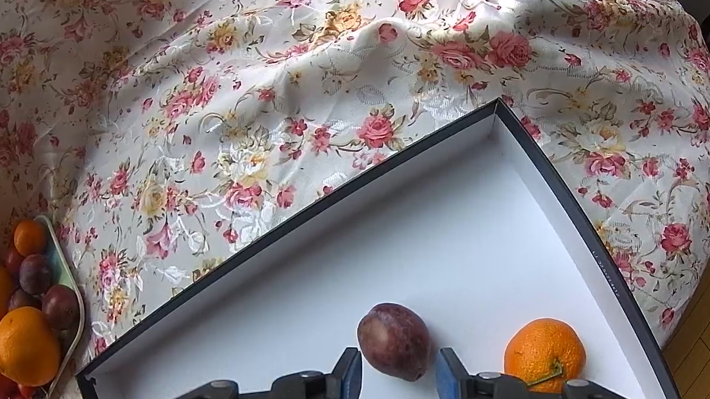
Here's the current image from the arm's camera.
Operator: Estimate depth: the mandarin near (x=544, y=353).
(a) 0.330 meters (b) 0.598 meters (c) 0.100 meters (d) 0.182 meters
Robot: d
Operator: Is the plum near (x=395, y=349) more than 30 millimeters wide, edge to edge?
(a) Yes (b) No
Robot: a
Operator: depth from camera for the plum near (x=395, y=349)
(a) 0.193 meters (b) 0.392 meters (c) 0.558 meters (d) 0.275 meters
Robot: a
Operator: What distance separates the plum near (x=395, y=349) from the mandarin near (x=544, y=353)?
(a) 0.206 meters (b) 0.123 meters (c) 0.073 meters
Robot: c
